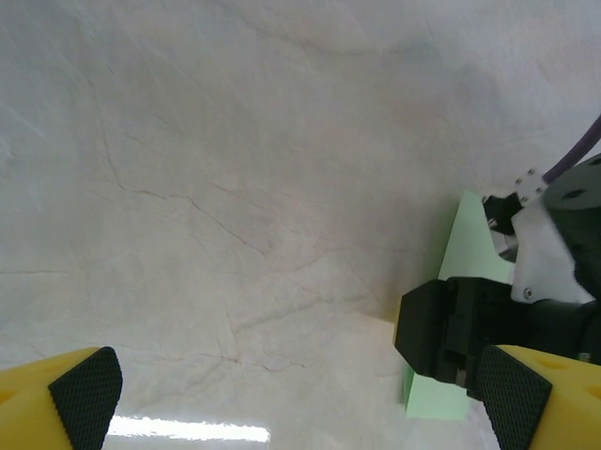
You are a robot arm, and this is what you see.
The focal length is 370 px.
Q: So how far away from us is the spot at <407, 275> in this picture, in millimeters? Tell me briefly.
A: Somewhere near 302 millimeters.
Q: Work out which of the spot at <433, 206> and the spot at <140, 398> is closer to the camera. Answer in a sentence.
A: It looks like the spot at <140, 398> is nearer.
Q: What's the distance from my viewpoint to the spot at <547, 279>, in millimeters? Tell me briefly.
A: 200 millimeters or so.
